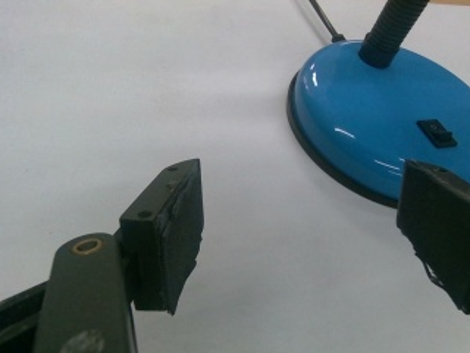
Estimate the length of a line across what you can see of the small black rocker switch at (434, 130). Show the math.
Real span ≈ 2.1 cm
Opposite edges: (424, 120), (450, 146)
Span in the image = √((450 - 424)² + (146 - 120)²) = 37 px
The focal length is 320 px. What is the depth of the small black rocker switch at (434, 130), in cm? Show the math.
Distance from the camera = focal length · real span / span in the image = 320 · 2.1 / 37 = 18.2 cm
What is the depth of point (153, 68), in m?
0.209
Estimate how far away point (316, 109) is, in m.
0.183
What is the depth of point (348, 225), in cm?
16.3
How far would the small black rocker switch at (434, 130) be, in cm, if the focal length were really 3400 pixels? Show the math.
Distance from the camera = focal length · real span / span in the image = 3400 · 2.1 / 37 = 193.0 cm
